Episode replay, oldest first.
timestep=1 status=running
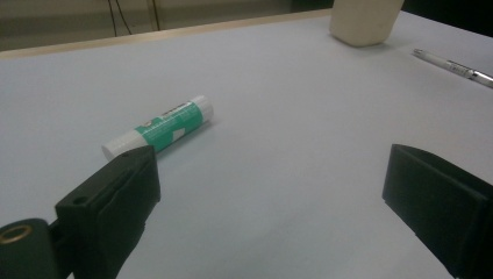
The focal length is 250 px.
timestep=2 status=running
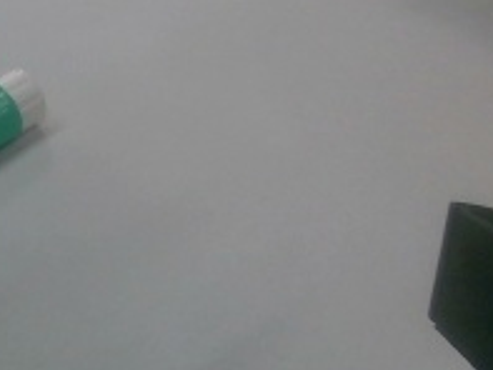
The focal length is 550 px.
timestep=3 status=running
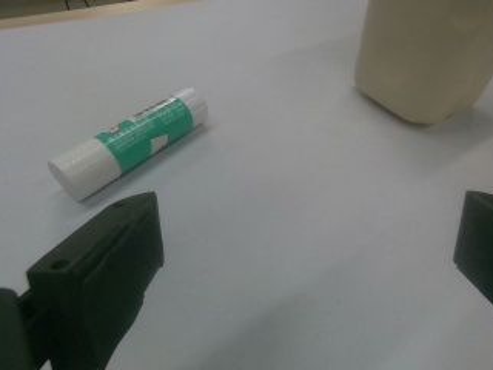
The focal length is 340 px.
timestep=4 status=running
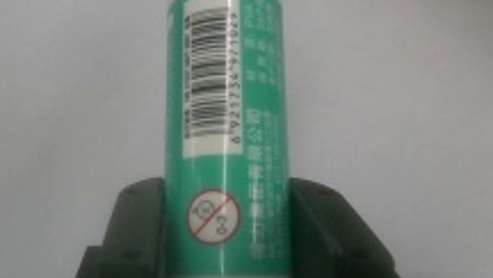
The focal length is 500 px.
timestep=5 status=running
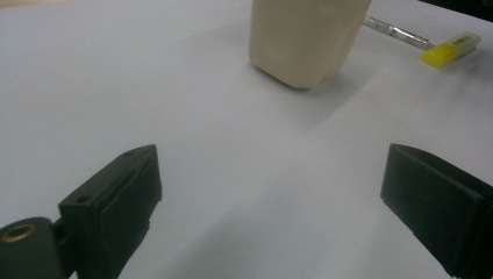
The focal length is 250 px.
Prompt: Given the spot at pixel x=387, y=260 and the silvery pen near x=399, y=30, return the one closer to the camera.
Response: The spot at pixel x=387, y=260.

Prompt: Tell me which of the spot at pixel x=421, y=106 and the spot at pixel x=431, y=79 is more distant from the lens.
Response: The spot at pixel x=431, y=79.

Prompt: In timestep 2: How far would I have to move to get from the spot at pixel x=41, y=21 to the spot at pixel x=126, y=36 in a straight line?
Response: 52 millimetres.

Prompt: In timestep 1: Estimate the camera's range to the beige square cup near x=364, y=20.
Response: 375 millimetres.

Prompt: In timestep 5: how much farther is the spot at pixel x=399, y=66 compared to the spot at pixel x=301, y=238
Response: 151 millimetres.

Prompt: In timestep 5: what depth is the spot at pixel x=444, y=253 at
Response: 68 millimetres.

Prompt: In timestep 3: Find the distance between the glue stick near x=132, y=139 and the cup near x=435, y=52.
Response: 186 millimetres.

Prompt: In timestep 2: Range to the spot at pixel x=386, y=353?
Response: 178 millimetres.

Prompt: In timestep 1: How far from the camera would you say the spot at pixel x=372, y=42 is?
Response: 407 millimetres.

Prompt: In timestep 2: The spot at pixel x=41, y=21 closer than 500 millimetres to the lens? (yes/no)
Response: Yes.

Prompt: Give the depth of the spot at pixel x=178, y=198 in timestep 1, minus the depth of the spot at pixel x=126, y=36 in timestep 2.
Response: -114 millimetres.

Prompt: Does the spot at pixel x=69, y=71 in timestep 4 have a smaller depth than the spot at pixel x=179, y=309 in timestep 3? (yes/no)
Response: No.

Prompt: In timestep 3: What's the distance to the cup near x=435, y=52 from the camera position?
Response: 192 millimetres.

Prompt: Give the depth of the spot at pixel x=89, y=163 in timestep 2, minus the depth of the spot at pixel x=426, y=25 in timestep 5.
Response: -178 millimetres.

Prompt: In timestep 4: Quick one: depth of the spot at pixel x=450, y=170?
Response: 195 millimetres.

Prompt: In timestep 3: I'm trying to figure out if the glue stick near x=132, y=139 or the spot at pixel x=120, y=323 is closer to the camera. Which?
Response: The spot at pixel x=120, y=323.

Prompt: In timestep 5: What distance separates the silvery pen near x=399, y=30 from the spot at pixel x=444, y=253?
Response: 364 millimetres.

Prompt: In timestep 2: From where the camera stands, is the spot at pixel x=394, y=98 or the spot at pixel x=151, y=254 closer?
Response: The spot at pixel x=151, y=254.

